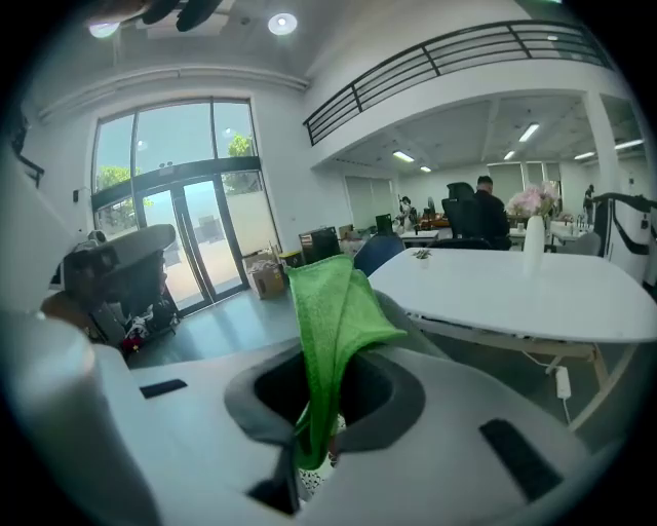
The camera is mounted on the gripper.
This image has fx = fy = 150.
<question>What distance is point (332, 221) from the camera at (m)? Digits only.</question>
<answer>3.8</answer>
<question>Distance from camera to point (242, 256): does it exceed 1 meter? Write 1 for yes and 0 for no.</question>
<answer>1</answer>
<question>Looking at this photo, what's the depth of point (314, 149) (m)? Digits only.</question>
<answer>3.0</answer>
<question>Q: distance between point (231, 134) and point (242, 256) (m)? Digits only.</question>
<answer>2.6</answer>
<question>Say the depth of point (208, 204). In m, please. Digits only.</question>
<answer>2.4</answer>
